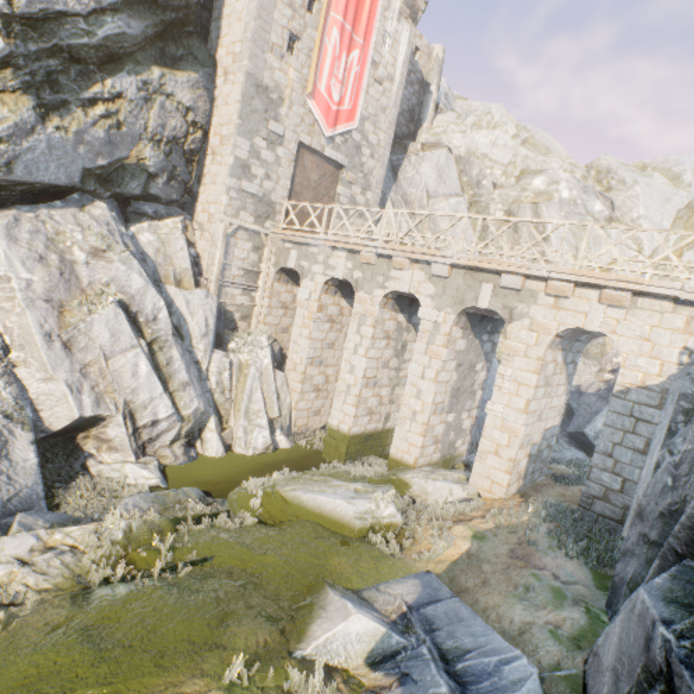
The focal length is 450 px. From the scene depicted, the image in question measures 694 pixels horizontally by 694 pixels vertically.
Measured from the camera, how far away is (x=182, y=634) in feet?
21.7

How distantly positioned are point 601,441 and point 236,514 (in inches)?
373

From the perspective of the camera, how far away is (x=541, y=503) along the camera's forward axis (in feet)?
36.2

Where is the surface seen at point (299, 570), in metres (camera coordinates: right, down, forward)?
(-0.93, 4.47, 8.82)

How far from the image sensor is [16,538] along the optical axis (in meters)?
8.94

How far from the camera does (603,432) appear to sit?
10933 millimetres

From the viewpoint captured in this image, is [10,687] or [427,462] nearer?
[10,687]

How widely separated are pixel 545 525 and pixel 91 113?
17246 mm

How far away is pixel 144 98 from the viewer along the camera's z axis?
15.8 m

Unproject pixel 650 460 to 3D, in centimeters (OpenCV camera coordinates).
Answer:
(807, 302, 1136)

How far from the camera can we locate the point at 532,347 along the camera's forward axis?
481 inches

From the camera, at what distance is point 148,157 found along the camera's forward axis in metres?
16.5

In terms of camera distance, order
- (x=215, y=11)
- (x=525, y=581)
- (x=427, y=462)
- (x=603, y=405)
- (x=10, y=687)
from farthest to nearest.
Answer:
1. (x=603, y=405)
2. (x=215, y=11)
3. (x=427, y=462)
4. (x=525, y=581)
5. (x=10, y=687)

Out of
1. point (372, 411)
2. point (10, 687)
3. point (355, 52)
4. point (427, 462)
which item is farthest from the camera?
point (355, 52)

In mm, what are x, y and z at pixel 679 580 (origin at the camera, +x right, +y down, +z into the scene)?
(3987, 2799, 5046)

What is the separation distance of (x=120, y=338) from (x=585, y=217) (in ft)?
90.9

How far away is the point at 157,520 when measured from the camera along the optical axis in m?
9.78

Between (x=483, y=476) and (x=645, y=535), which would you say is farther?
(x=483, y=476)

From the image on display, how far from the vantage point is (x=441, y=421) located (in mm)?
15133

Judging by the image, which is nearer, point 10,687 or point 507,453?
point 10,687

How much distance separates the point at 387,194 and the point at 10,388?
67.1 ft

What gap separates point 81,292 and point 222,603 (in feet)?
34.2

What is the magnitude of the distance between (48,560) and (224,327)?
1147 centimetres
